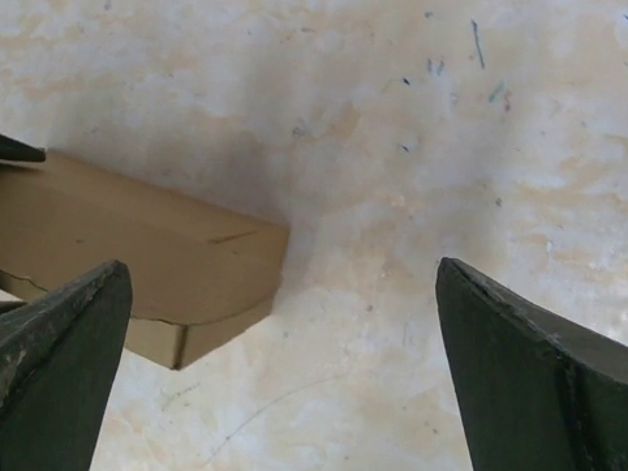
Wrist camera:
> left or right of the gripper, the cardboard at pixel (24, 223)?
Hmm, left.
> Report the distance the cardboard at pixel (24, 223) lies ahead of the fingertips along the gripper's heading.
Approx. 54 millimeters.
